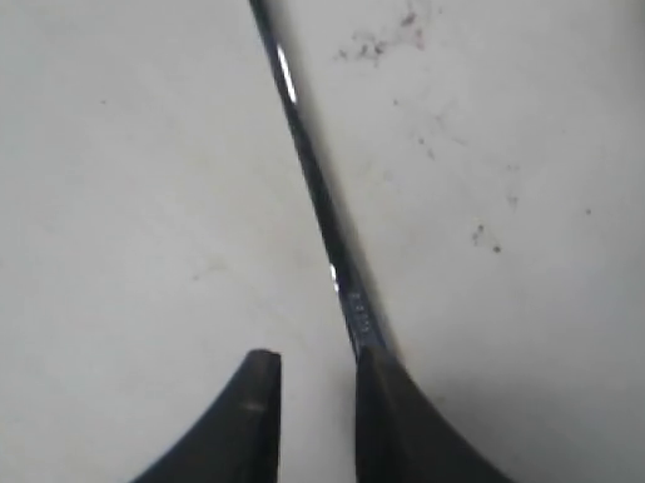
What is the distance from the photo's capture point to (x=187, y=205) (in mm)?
141

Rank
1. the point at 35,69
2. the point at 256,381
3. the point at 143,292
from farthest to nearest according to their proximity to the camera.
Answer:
the point at 143,292 > the point at 35,69 > the point at 256,381

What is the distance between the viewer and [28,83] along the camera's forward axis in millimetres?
129

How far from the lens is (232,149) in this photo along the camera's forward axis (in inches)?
5.35

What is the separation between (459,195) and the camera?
0.143m

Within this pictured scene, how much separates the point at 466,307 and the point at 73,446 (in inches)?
4.33

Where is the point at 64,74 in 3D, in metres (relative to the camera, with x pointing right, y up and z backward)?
(-0.053, 0.035, -0.128)

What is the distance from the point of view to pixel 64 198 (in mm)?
139

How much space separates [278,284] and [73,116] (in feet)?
0.194

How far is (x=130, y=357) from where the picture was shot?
6.18 inches

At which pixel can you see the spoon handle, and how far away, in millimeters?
(299,142), 136 millimeters

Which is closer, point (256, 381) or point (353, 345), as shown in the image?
point (256, 381)

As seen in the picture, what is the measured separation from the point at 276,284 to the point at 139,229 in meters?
0.034

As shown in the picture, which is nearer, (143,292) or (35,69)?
(35,69)

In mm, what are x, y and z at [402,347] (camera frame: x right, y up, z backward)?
(21, -27, -159)

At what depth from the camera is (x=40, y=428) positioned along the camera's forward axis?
0.165 metres

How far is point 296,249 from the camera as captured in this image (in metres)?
0.147

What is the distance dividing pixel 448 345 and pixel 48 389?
4.06 inches
